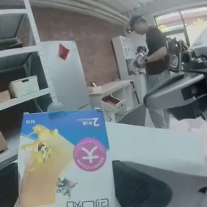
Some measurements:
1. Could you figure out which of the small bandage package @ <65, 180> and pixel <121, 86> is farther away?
Pixel <121, 86>.
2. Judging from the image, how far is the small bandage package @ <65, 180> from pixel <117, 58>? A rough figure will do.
I'd say 348 cm.
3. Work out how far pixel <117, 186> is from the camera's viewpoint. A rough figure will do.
8 cm or so.
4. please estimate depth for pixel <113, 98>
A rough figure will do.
201 cm or so.
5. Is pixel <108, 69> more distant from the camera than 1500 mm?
Yes.
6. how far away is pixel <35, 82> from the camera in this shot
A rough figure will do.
I'd say 86 cm.
